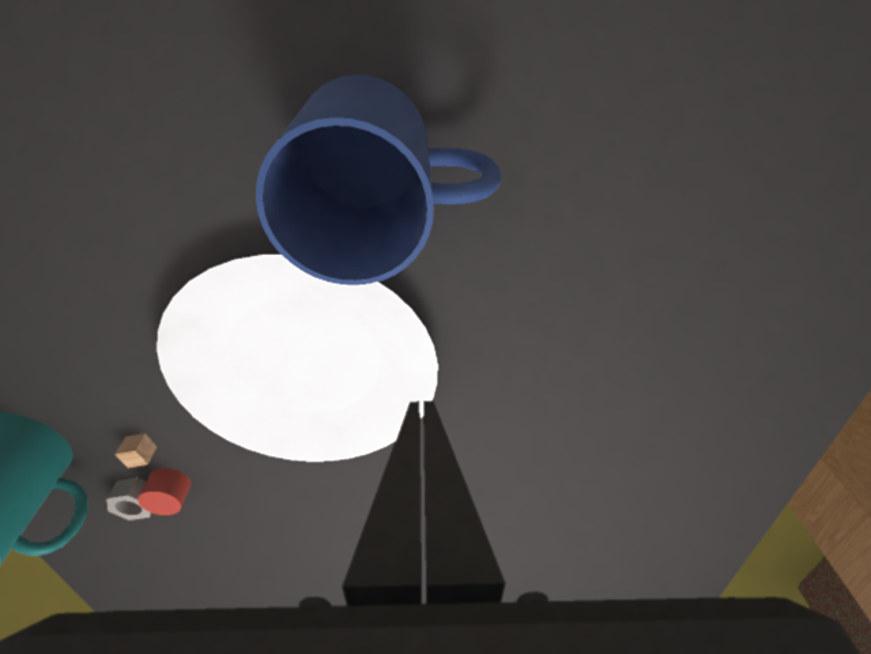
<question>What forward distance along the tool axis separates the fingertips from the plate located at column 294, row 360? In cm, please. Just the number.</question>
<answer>19.9</answer>
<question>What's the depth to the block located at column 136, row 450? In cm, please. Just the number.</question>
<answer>42.8</answer>
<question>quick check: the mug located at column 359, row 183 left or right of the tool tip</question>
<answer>left</answer>
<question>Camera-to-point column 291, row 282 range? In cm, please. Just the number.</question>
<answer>33.8</answer>
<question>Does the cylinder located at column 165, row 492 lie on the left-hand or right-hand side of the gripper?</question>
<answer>left</answer>
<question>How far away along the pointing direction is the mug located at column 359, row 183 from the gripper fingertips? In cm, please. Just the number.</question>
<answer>20.5</answer>
